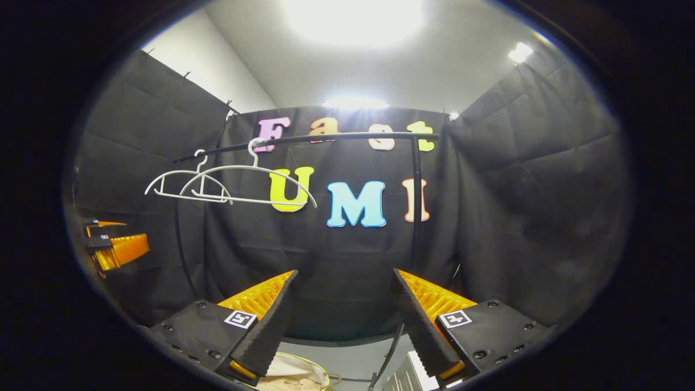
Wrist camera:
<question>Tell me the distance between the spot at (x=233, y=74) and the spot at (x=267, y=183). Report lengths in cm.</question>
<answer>203.3 centimeters</answer>
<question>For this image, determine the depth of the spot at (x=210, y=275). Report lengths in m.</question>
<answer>0.854 meters</answer>
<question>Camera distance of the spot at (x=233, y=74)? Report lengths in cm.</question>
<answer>152.8 centimeters</answer>
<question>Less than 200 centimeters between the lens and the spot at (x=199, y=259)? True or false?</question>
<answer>True</answer>
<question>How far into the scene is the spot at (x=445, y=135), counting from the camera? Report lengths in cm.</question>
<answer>107.0 centimeters</answer>
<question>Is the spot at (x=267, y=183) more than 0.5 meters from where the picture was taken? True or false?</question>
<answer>True</answer>
